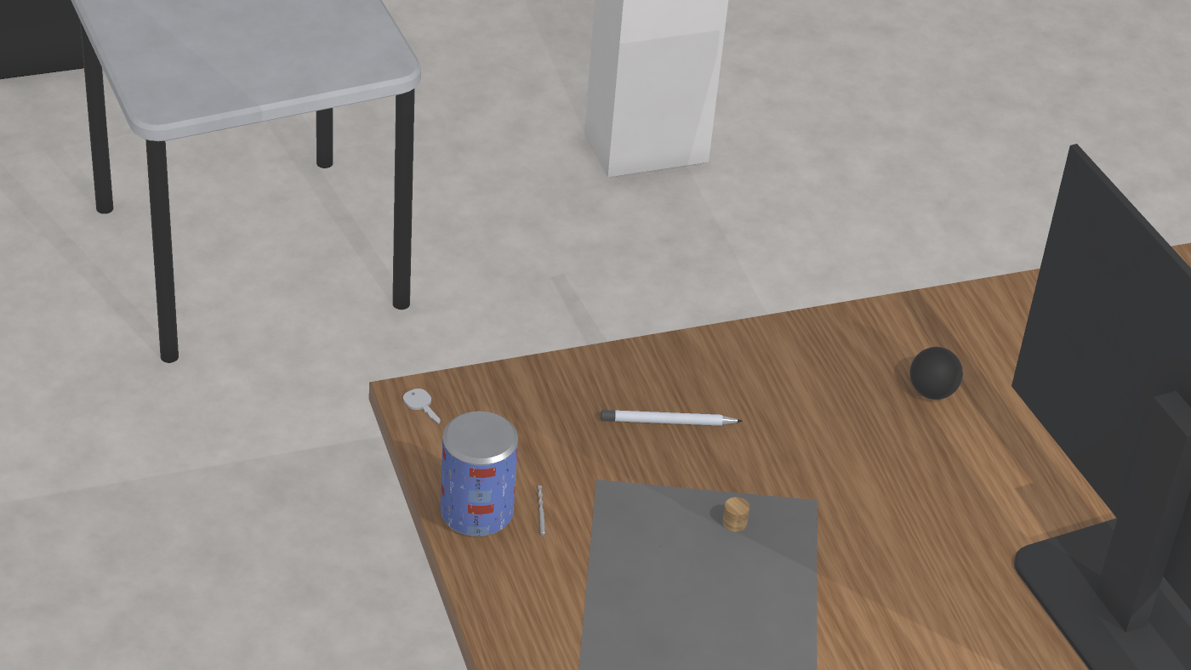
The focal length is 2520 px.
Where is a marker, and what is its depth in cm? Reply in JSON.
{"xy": [666, 417], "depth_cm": 265.3}
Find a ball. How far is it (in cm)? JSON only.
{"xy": [936, 372], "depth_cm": 267.7}
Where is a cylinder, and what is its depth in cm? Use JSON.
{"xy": [736, 513], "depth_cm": 253.5}
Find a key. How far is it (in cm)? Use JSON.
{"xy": [420, 402], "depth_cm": 265.5}
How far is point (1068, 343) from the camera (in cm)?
249.4
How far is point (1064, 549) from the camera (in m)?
2.55
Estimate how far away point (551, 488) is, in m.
2.58
